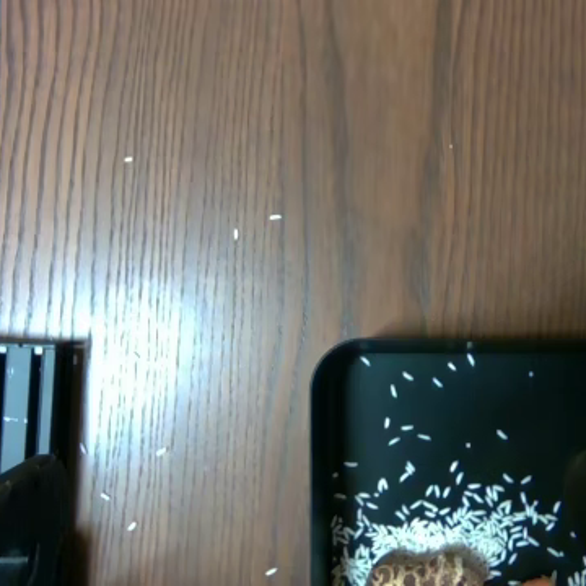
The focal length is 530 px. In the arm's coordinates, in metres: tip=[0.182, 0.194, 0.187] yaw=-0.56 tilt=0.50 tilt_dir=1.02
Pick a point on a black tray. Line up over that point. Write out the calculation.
Black tray: at (551, 391)
Where the gripper would land: (317, 378)
Gap right in the image ≈ 0.127 m
Gap up in the image ≈ -0.010 m
Image right, in the arm's axes = (cos(yaw), sin(yaw)) = (cos(-0.56), sin(-0.56)) = (0.847, -0.531)
Image up, in the arm's axes = (-sin(yaw), cos(yaw)) = (0.531, 0.847)
Move = gap right * image right + gap up * image up = 0.127 * (0.847, -0.531) + (-0.010) * (0.531, 0.847) = (0.102, -0.076) m
Goal = tip + move = (0.182, 0.194) + (0.102, -0.076) = (0.284, 0.118) m
Distance to move = sqrt(0.102^2 + (-0.076)^2) = 0.127 m
Already lined up (within 0.02 m)? 0.127 >= 0.02, so no
